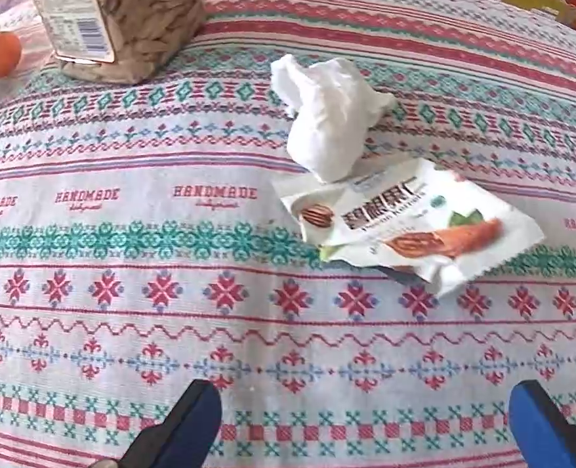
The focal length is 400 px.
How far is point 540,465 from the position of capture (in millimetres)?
74

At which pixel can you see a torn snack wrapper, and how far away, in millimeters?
(411, 223), 164 millimeters

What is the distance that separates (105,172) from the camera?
199mm

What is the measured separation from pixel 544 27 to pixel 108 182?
1.247ft

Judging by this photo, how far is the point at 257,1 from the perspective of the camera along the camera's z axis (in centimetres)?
26.6

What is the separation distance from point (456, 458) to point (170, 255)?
15.3 cm

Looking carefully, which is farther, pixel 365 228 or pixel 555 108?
pixel 555 108

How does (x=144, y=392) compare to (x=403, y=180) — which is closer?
(x=144, y=392)

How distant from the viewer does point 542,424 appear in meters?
0.08

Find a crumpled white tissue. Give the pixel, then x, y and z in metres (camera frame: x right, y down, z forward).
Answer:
(327, 115), at (0.015, -0.051, 0.167)

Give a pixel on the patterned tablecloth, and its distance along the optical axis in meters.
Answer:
[119,292], 0.169 meters

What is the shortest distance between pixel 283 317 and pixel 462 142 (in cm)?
14.3

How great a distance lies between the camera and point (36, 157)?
0.21 meters

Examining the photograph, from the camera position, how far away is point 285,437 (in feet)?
0.48

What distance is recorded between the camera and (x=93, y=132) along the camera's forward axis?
8.33 inches

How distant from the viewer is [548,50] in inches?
10.67

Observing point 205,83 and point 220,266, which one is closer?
point 220,266

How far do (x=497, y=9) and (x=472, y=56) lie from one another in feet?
0.34

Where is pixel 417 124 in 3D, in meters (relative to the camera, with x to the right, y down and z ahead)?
(0.073, -0.065, 0.220)

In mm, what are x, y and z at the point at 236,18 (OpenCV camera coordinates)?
(-42, -152, 257)
